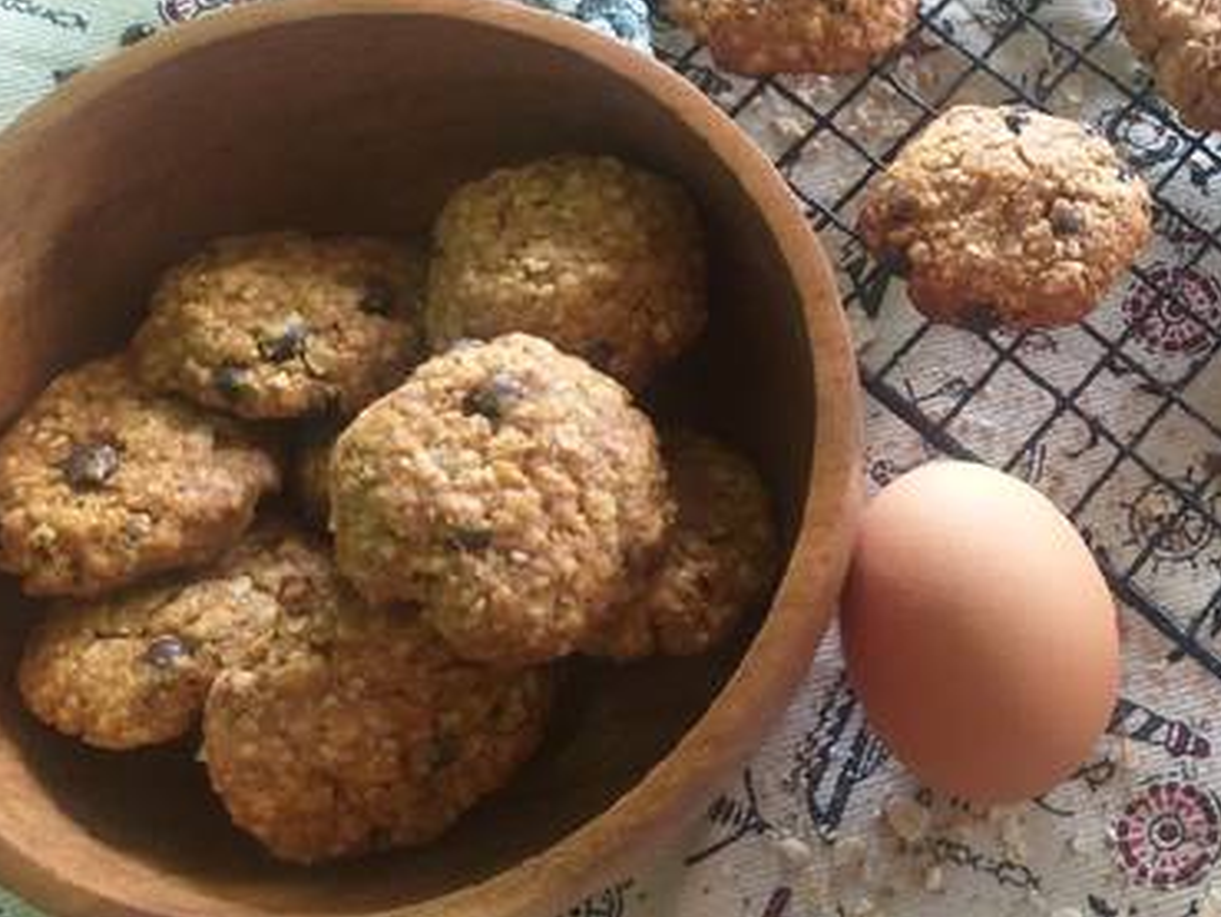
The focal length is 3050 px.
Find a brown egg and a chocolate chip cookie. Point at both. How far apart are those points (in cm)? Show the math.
Brown egg: at (981, 633), depth ~ 47.7 cm
Chocolate chip cookie: at (365, 733), depth ~ 45.6 cm
Offset in the image plane ~ 9.3 cm
Depth offset = 47.7 - 45.6 = 2.1 cm
Straight-line distance = sqrt(offset in the image plane**2 + depth offset**2) = sqrt(9.3**2 + 2.1**2) = 9.5 cm
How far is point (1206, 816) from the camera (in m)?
0.519
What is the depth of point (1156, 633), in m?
0.530
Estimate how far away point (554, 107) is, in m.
0.488
